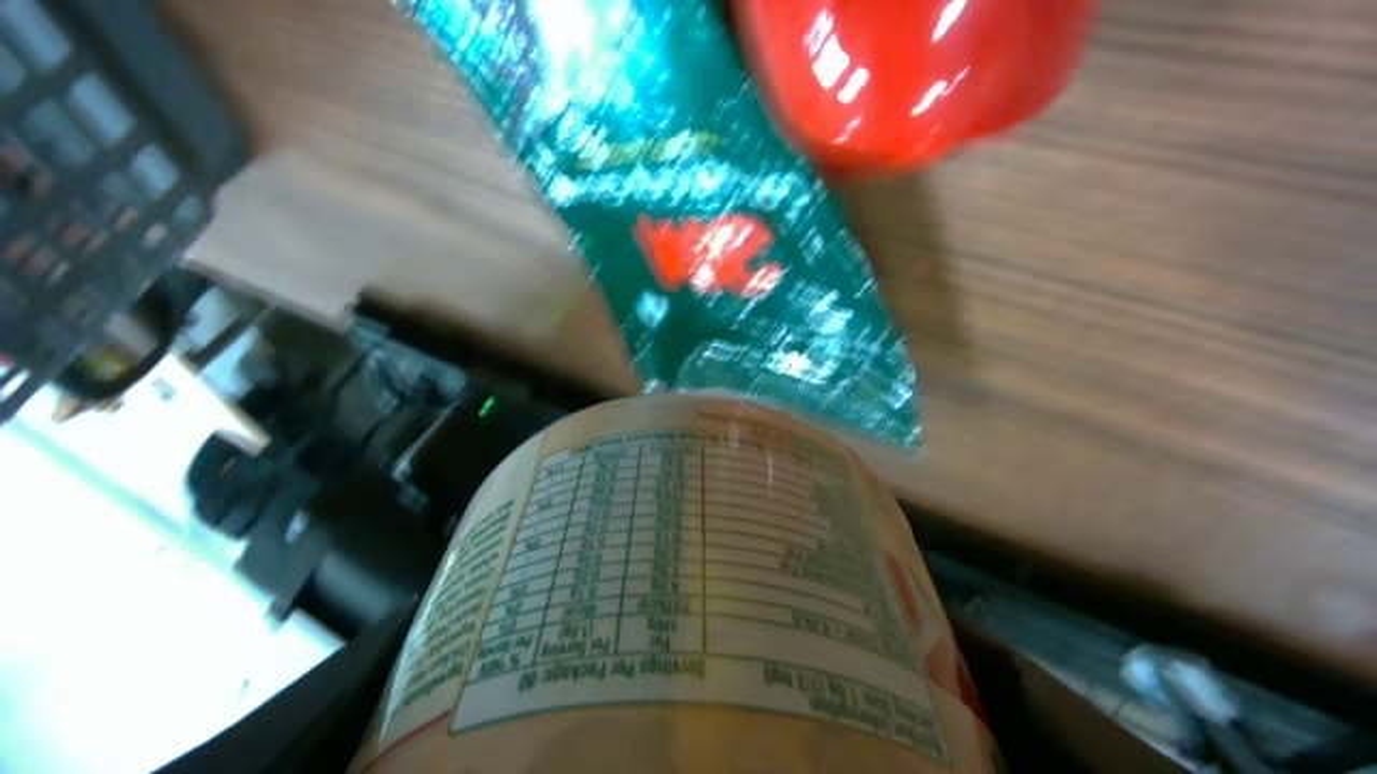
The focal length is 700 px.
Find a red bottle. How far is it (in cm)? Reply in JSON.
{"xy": [896, 76], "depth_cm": 11.6}
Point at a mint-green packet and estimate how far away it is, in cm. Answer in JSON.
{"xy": [724, 256], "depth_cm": 23.2}
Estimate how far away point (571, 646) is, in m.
0.063
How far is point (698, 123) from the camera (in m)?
0.189
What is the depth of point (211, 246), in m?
0.558
